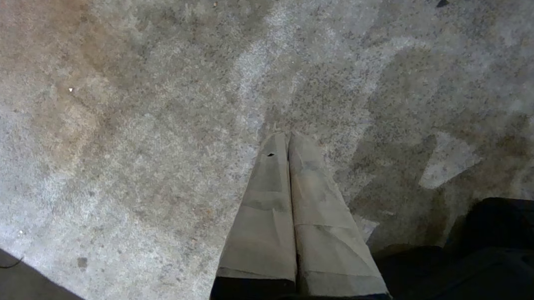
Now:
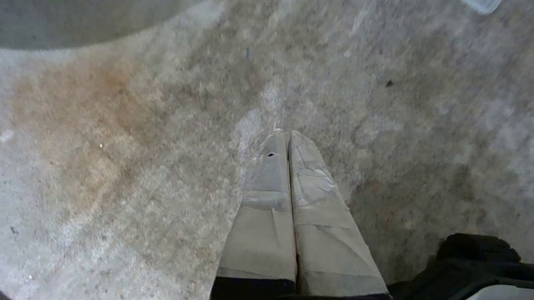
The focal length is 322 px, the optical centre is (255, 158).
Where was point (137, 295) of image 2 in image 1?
[135, 250]
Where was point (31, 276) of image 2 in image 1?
[21, 231]
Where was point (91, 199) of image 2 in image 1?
[70, 152]
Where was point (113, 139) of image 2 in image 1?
[84, 81]
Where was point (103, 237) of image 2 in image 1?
[91, 193]
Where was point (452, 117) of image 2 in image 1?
[521, 50]
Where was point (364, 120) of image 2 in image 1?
[401, 55]
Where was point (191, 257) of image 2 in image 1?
[189, 215]
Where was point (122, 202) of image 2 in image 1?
[106, 155]
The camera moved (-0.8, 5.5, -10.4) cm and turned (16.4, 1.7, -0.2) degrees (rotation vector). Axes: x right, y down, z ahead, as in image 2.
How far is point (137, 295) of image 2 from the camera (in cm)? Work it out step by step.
In image 1: (135, 250)
Lens distortion: small
Without the rotation = (135, 250) rotated by (-16.4, -1.7, 0.2) degrees = (106, 363)
Disparity in y = 363 - 295 = 68 px
Pixels from centre = 363 - 158 = 205 px
Depth = (focal length * move down - pixels from centre * move ahead) / disparity = (322 * 5.5 - 205 * (-10.4)) / 68 = (1771 - (-2132)) / 68 = 3903 / 68 = 57.4 cm
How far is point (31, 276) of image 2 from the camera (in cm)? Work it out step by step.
In image 1: (21, 231)
Lens distortion: small
Without the rotation = (21, 231) rotated by (-16.4, -1.7, 0.2) degrees = (-24, 340)
Disparity in y = 340 - 276 = 64 px
Pixels from centre = 340 - 158 = 182 px
Depth = (focal length * move down - pixels from centre * move ahead) / disparity = (322 * 5.5 - 182 * (-10.4)) / 64 = (1771 - (-1892.8)) / 64 = 3663.8 / 64 = 57.2 cm
